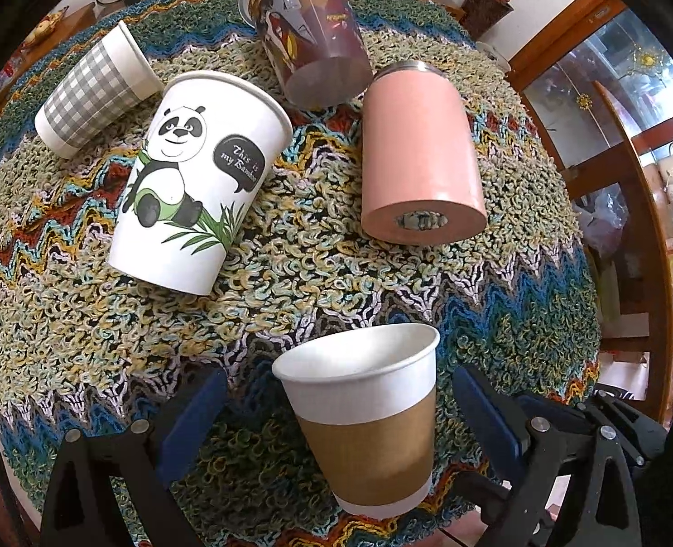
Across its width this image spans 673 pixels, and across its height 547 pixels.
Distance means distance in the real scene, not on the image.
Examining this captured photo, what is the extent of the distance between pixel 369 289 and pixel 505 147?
19.9 centimetres

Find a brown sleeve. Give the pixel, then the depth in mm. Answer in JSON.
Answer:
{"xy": [369, 419], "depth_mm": 83}

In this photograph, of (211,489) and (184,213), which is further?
(211,489)

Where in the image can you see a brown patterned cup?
[314,44]

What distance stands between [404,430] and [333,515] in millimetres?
114

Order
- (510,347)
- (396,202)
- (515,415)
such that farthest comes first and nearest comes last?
(510,347)
(396,202)
(515,415)

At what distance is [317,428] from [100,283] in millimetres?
148

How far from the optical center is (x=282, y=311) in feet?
0.475

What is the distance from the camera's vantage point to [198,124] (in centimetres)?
8.4

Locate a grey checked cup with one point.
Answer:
(93, 98)

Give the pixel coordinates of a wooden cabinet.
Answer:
[632, 211]

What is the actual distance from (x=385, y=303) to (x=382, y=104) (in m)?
0.112

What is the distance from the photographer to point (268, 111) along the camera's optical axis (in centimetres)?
9.9

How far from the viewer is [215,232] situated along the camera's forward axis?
0.329ft

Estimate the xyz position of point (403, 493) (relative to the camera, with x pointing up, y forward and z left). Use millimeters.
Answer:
(-93, 88, -28)

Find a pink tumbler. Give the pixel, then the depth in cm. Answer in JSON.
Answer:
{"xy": [421, 152], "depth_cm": 11.1}

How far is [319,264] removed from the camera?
15.2cm

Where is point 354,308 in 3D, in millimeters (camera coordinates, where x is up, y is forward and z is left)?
(-20, 155, -10)

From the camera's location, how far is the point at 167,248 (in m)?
0.087

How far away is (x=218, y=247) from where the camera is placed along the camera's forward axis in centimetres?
10.4

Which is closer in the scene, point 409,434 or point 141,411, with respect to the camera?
point 409,434

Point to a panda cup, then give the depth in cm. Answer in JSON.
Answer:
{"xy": [192, 184], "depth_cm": 8.8}

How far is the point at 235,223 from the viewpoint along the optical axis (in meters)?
0.111
